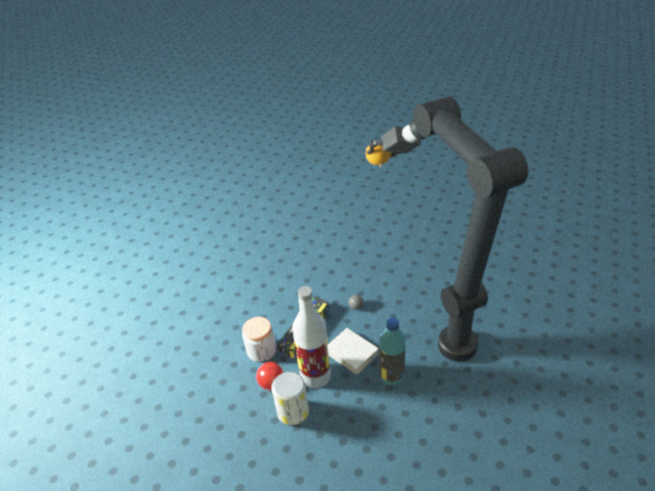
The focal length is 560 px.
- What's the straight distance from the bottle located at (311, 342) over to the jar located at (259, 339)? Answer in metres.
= 0.19
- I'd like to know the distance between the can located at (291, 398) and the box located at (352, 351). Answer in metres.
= 0.25
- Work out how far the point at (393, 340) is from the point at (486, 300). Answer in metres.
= 0.24
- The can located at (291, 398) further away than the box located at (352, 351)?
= no
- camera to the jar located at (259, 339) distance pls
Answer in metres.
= 1.40
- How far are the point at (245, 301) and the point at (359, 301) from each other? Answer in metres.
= 0.34
